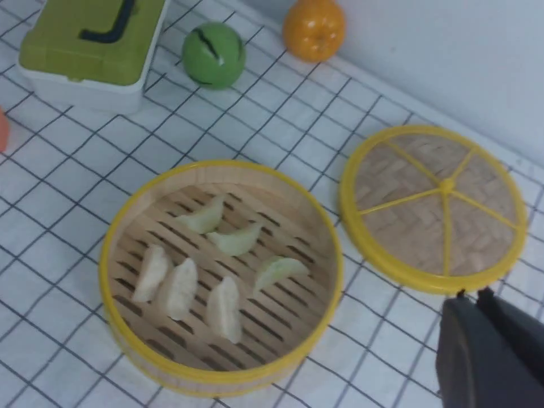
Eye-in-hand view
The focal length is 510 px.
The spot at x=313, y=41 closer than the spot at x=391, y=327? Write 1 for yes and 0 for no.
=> 0
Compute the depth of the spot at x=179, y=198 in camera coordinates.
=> 54.1 cm
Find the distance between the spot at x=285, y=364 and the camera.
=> 43.5 cm
